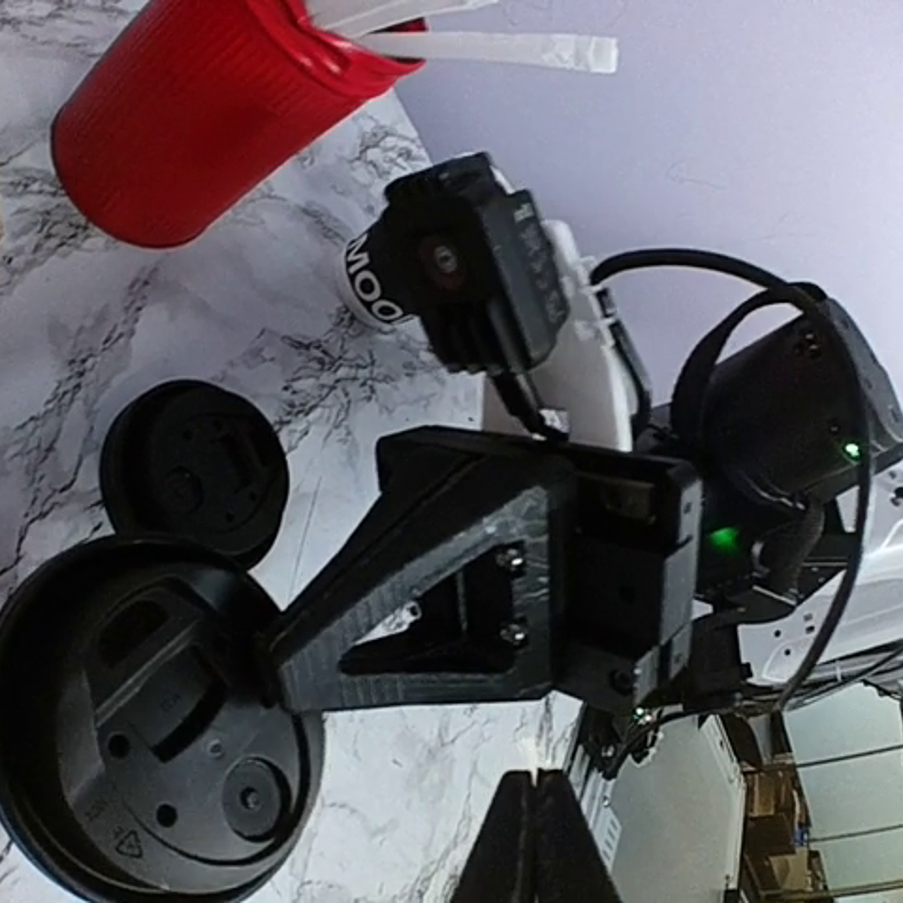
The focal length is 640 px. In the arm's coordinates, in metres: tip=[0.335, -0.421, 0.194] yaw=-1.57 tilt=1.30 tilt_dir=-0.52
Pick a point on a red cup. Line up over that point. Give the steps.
Red cup: pixel (209, 89)
Spot straight below the gripper: (267, 785)
Offset right in the image ≈ -0.080 m
Offset up in the image ≈ 0.214 m
Image right, in the arm's axes = (cos(yaw), sin(yaw)) = (cos(-1.57), sin(-1.57)) = (0.001, -1.000)
Image up, in the arm's axes = (-sin(yaw), cos(yaw)) = (1.000, 0.001)
Move = offset right × image right + offset up × image up = -0.080 × (0.001, -1.000) + 0.214 × (1.000, 0.001) = (0.214, 0.080) m
Goal = tip + move = (0.335, -0.421) + (0.214, 0.080) = (0.549, -0.341) m
Distance to move = √(0.214² + 0.080²) = 0.228 m
Lined up to begin with (within 0.02 m)? 0.228 ≥ 0.02, so no
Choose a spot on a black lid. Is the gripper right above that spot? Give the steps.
Black lid: pixel (192, 465)
Spot straight below the gripper: (267, 785)
Offset right in the image ≈ 0.008 m, after correcting for the viewing angle (in raw pixels, the point is left of the landing spot)
Offset up in the image ≈ 0.120 m
Image right, in the arm's axes = (cos(yaw), sin(yaw)) = (cos(-1.57), sin(-1.57)) = (0.001, -1.000)
Image up, in the arm's axes = (-sin(yaw), cos(yaw)) = (1.000, 0.001)
Move = offset right × image right + offset up × image up = 0.008 × (0.001, -1.000) + 0.120 × (1.000, 0.001) = (0.120, -0.008) m
Goal = tip + move = (0.335, -0.421) + (0.120, -0.008) = (0.455, -0.429) m
Distance to move = √(0.120² + (-0.008)²) = 0.120 m
Lined up (within 0.02 m)? 0.120 ≥ 0.02, so no
